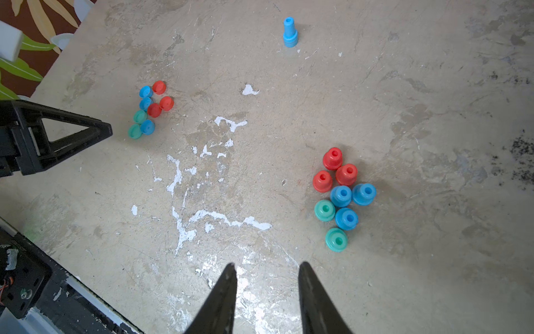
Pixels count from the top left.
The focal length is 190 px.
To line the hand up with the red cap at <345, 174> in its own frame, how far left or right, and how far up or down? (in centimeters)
You'd move 9.5 cm right and 2.2 cm down.
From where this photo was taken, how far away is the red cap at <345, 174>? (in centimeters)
22.7 cm.
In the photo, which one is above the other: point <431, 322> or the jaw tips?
The jaw tips appear above point <431, 322> in the photo.
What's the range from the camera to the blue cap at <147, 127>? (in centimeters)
35.4 cm, roughly.
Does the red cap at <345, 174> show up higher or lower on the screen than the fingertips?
The red cap at <345, 174> is higher in the picture.
